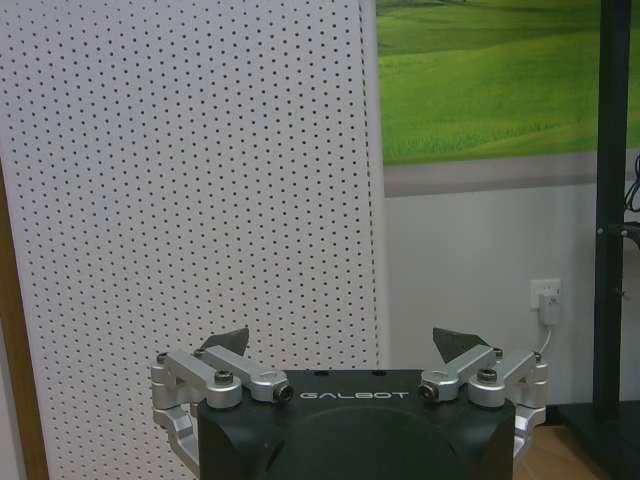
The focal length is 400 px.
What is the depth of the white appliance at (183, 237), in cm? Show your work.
Actual size ≈ 53.6 cm
Opposite edges: (14, 241), (381, 233)
Size in pixels = sqrt((381 - 14)^2 + (241 - 233)^2) = 367 px
Depth = focal length * actual size / size in pixels = 400 * 53.6 / 367 = 58.4 cm
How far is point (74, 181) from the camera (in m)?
0.56
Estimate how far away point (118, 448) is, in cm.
61.1
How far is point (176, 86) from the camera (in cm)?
53.9
